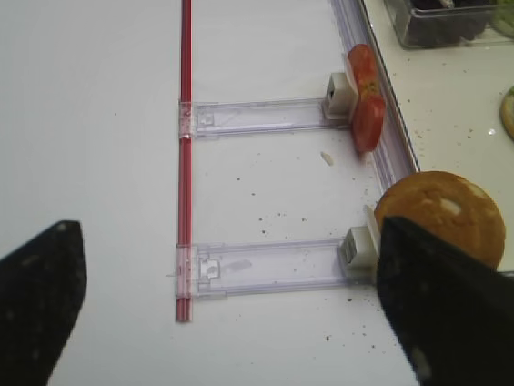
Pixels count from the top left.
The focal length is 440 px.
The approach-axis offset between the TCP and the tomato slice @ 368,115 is 9.1 inches.
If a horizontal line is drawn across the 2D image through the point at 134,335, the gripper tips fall above it.
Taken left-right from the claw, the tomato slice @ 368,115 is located 4.4 inches to the right.
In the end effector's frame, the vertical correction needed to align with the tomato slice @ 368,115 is 1.4 inches down.
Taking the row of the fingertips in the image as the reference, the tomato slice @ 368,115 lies above it.
